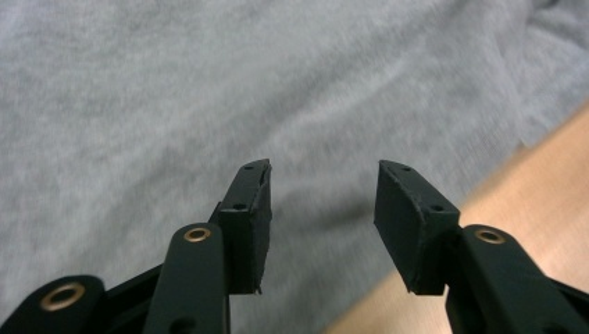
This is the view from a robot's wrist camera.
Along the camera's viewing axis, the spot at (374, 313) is 112 mm out.
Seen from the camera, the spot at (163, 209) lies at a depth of 128 mm.
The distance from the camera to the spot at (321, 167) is 137 mm.
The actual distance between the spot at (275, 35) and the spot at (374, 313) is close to 150 mm.
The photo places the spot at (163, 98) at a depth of 152 mm.
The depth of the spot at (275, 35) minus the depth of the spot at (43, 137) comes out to 31 mm.
